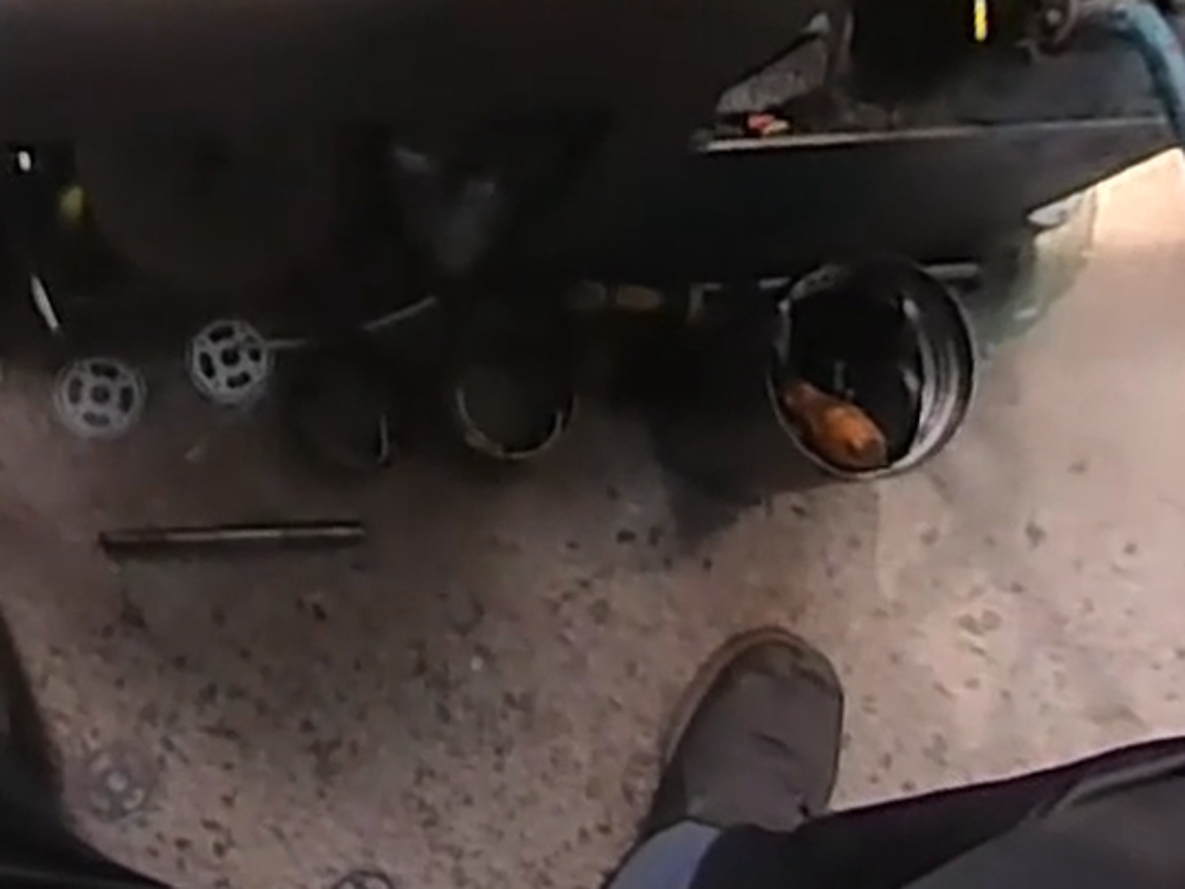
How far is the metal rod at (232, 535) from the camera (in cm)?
86.0
